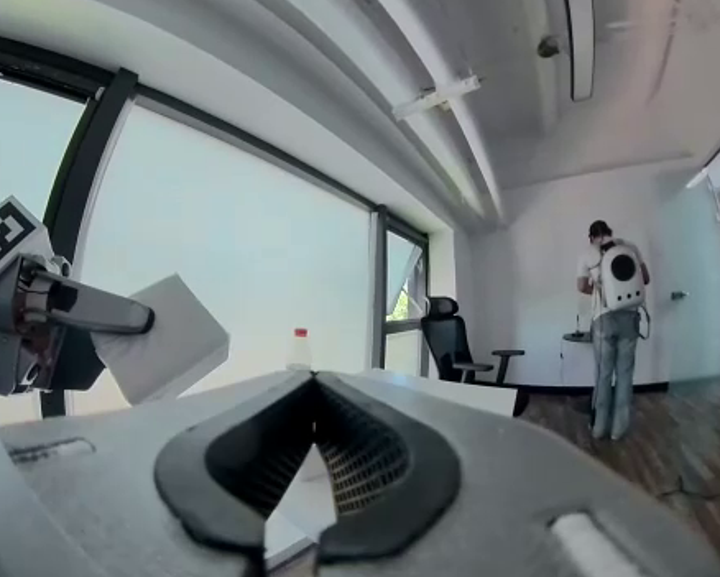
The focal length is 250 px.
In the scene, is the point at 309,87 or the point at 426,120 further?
the point at 426,120

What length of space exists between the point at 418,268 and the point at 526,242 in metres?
1.43

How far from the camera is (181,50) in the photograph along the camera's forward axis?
0.41 m

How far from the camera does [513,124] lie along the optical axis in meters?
2.44

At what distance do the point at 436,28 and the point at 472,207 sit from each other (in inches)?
71.99

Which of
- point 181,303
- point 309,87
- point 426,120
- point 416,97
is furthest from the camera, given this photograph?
point 426,120

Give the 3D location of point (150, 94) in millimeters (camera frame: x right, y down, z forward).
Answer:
(-729, -671, 514)

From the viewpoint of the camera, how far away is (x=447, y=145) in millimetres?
1311

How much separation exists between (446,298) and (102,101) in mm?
2248

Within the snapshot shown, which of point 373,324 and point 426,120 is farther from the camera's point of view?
point 373,324

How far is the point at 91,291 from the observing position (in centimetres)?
12.8

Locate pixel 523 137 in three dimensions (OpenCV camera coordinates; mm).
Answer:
(2186, -1809, 2614)

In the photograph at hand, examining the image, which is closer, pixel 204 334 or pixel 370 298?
pixel 204 334

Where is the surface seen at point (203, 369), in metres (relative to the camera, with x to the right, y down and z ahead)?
(-0.135, 0.077, 0.192)

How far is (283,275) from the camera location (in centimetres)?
115.7

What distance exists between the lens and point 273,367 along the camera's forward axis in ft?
3.69

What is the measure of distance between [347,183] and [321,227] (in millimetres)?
316

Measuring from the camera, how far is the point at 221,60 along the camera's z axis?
1.586ft

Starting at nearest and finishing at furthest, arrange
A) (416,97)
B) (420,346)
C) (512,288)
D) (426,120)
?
1. (416,97)
2. (426,120)
3. (420,346)
4. (512,288)

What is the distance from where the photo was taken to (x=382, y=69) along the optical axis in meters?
0.77

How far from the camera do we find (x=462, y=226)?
2.71 metres

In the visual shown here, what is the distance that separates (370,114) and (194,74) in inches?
33.55

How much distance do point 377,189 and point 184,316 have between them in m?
1.46
